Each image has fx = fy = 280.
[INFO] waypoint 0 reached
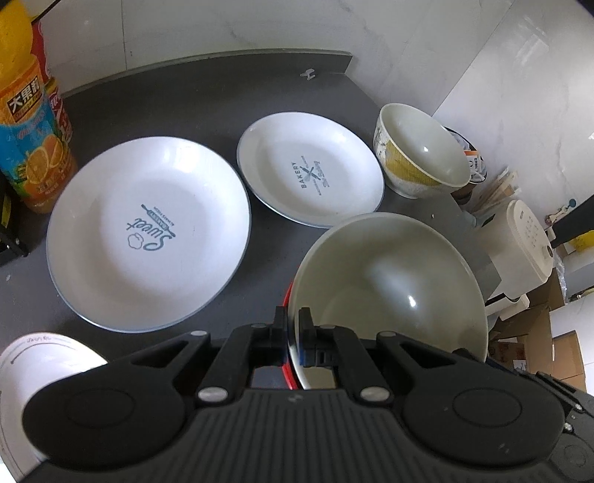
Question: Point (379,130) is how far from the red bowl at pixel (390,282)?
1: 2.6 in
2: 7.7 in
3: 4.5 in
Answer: 2

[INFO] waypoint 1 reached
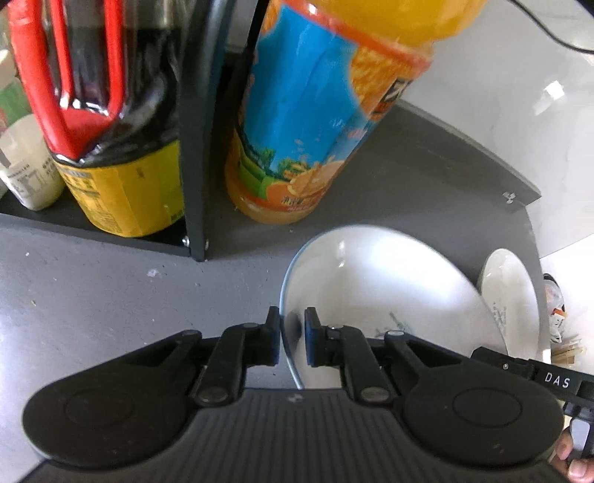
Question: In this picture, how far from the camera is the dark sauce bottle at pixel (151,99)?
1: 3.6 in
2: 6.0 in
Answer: 1

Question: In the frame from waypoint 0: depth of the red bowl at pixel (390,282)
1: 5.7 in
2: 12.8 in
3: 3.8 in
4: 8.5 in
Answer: 4

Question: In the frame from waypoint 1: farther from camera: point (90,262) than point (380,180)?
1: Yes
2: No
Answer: 2

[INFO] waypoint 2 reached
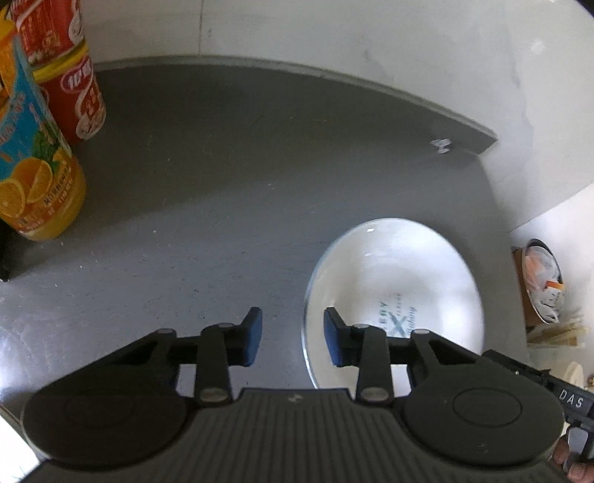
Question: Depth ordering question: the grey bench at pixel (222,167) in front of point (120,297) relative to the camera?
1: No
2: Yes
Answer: 1

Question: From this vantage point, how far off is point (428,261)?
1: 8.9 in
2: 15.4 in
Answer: 1

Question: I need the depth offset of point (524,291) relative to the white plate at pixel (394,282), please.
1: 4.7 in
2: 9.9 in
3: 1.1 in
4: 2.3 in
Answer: 2

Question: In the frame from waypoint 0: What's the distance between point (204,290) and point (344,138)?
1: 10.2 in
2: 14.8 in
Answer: 1

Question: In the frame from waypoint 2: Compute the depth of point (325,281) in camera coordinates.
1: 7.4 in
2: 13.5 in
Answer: 1

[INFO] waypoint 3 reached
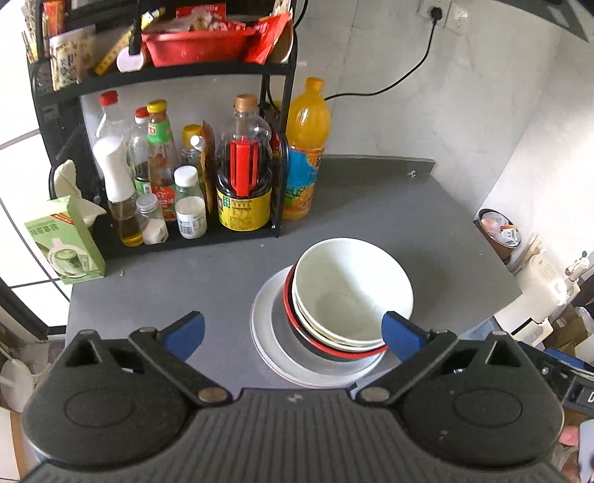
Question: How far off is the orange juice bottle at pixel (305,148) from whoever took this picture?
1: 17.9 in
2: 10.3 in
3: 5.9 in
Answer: 1

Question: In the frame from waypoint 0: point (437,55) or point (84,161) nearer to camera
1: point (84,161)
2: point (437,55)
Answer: 1

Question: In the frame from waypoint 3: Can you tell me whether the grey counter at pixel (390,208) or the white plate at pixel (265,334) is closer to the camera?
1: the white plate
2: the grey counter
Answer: 1

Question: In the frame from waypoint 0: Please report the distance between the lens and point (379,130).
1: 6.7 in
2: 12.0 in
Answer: 2

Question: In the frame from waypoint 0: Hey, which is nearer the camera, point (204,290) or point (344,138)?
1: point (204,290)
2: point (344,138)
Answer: 1

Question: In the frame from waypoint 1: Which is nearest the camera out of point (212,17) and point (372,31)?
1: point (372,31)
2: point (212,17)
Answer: 2

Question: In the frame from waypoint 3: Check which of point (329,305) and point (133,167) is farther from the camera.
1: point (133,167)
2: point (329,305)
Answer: 1

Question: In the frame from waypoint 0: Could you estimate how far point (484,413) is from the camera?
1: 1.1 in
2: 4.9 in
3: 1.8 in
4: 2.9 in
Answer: 3

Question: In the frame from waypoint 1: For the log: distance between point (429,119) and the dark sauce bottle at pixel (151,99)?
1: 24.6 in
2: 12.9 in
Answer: 2

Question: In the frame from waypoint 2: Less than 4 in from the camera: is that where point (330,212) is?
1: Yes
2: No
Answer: 2

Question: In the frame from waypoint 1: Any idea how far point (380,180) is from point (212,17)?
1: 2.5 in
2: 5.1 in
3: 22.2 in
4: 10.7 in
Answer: 4

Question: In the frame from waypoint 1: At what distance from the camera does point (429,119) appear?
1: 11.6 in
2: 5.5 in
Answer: 1

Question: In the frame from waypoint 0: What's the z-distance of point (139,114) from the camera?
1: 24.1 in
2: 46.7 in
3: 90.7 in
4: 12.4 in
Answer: 4

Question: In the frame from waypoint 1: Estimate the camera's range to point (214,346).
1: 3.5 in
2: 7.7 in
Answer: 1

